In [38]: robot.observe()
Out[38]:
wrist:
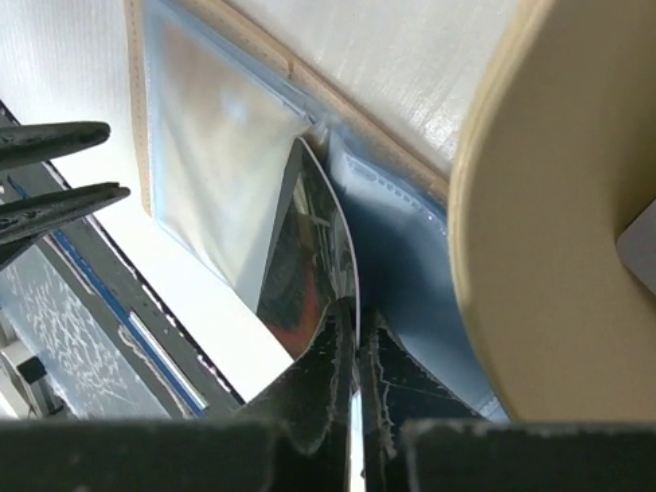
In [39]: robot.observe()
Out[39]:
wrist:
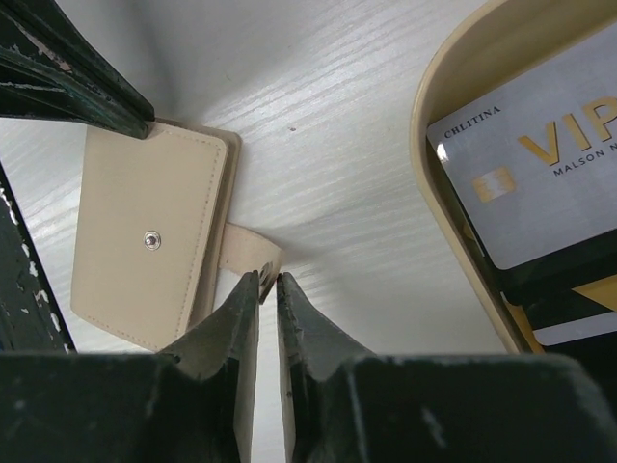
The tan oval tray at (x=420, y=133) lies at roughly 12 cm from the camera.
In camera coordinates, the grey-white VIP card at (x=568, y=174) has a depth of 13 cm.
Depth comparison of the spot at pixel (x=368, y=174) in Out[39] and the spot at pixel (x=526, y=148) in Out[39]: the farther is the spot at pixel (x=368, y=174) in Out[39].
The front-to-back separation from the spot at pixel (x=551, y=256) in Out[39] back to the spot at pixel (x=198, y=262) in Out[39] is 4 cm.
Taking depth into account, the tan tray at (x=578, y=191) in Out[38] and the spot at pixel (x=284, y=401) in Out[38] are 5 cm apart.
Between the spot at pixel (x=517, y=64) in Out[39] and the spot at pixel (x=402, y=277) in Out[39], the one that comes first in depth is the spot at pixel (x=517, y=64) in Out[39].
